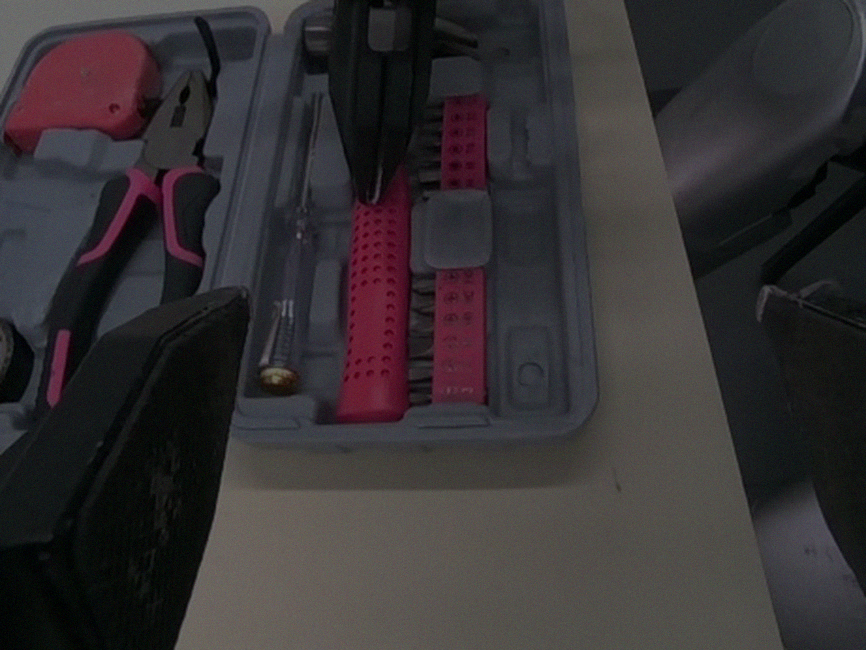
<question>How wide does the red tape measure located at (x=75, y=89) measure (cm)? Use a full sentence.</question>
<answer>A gripper closing on the red tape measure located at (x=75, y=89) needs an opening of about 6.2 cm.</answer>
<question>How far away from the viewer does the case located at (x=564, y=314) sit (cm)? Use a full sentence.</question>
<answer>The camera sees the case located at (x=564, y=314) at a depth of 23.2 cm.</answer>
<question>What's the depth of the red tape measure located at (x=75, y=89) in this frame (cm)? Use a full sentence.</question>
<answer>The depth of the red tape measure located at (x=75, y=89) is 31.4 cm.</answer>
